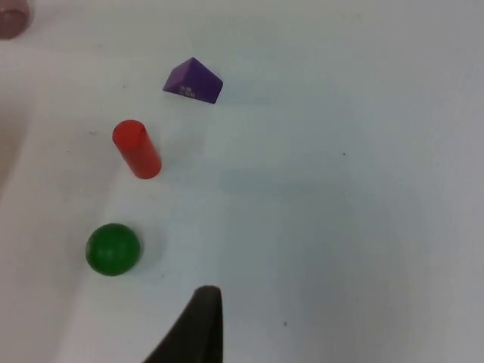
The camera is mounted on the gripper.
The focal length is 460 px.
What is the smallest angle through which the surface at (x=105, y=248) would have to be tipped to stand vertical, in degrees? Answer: Approx. 71 degrees
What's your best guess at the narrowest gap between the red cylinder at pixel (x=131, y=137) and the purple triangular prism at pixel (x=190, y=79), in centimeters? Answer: Approx. 7.5 cm
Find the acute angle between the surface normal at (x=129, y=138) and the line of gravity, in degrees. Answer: Approx. 5 degrees
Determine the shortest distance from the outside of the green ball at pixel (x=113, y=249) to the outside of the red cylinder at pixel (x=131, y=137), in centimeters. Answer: Approx. 5.6 cm
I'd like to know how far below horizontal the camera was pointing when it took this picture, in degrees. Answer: Approx. 63 degrees
